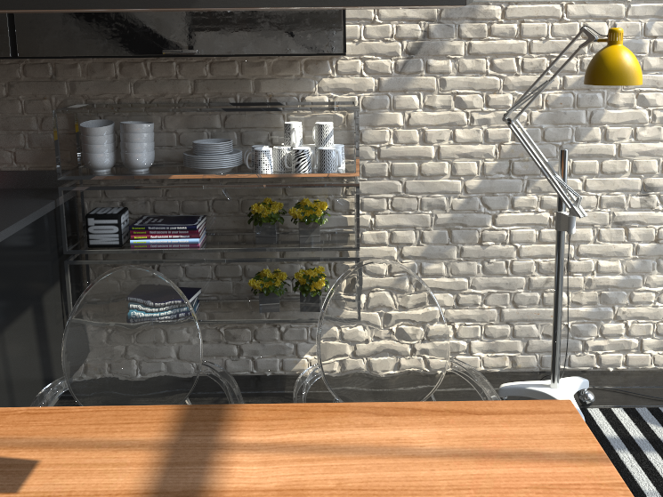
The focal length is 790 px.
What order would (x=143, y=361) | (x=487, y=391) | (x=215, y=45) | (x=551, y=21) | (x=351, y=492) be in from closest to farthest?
1. (x=351, y=492)
2. (x=487, y=391)
3. (x=143, y=361)
4. (x=215, y=45)
5. (x=551, y=21)

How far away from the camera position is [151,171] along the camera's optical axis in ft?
11.1

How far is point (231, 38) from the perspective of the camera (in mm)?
3027

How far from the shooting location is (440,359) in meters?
2.24

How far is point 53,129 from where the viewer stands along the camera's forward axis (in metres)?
3.21

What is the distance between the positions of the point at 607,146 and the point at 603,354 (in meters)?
1.00

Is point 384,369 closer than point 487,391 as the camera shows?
No

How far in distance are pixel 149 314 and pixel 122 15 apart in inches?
53.9

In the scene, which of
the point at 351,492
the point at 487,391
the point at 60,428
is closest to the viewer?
the point at 351,492

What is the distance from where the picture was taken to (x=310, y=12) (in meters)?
3.00

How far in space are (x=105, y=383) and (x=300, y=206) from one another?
1.43 metres

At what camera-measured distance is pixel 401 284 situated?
227 cm

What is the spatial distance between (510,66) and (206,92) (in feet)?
4.44

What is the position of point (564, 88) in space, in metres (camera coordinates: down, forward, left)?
(-0.71, 3.45, -1.04)

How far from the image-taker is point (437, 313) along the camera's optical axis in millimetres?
2246

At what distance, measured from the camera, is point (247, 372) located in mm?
3815

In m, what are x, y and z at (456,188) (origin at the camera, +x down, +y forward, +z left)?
(-0.27, 3.57, -0.57)

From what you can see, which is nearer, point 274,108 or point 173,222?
point 274,108

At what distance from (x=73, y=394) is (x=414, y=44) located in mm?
2076

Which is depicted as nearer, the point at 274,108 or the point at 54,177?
the point at 274,108

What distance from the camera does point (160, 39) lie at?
3.03 meters

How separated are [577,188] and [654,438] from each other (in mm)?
1117

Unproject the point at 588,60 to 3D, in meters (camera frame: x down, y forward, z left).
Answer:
(-0.83, 3.42, -1.14)
